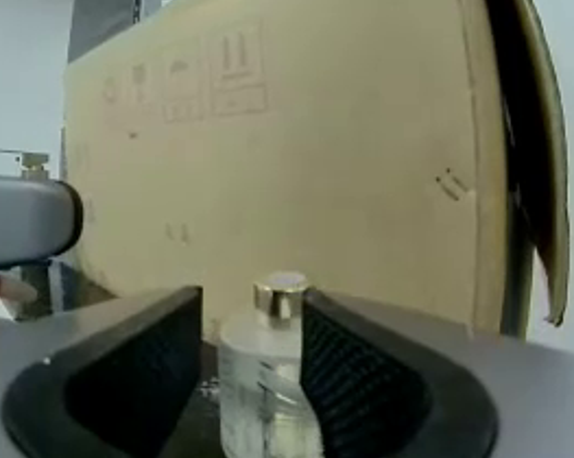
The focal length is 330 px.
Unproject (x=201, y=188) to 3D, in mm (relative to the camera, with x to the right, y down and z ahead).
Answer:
(-69, -31, 260)

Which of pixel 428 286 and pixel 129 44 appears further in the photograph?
pixel 129 44

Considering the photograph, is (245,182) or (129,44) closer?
(245,182)

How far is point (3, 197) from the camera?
0.258 feet

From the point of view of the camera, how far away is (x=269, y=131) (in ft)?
0.702

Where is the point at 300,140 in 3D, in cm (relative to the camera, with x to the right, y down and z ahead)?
(0.9, -5.6, 20.5)

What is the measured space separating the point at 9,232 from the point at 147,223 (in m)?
0.239

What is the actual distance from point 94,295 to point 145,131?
228 millimetres

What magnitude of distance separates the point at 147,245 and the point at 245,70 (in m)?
0.208

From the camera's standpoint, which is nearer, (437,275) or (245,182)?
(437,275)

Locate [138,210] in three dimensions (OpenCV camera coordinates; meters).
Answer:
(-0.150, -0.014, 0.318)

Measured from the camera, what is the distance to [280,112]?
8.09 inches

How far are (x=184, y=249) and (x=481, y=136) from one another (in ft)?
0.805

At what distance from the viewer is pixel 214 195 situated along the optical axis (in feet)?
0.835

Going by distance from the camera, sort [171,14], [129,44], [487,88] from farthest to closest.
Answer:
[129,44] > [171,14] > [487,88]

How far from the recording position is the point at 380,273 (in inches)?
8.13

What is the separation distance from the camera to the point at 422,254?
191mm

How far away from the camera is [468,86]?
15.2 centimetres

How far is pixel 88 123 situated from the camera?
341 millimetres

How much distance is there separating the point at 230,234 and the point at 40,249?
17.2 centimetres

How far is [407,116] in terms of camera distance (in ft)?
0.561

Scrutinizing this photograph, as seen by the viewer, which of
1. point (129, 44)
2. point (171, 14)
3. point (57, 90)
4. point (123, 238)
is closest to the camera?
point (171, 14)

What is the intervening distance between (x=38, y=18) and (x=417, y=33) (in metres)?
2.895
